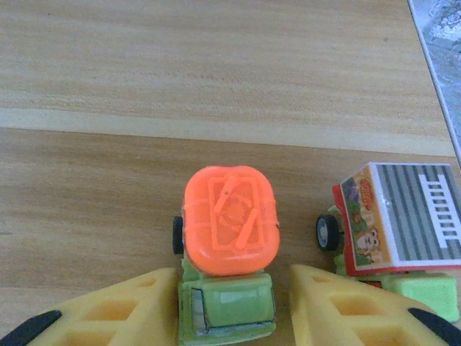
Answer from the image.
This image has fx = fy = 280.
> If a detector's box for the shelved car located at (230, 220) landed squarely on the striped car located at (404, 231), is the box displaced to the left or right of where it belongs?
Right.
> If the camera were centred on the shelved car located at (230, 220) and should pan to centre the striped car located at (404, 231), which pan direction would be an error, left or right?
Left.
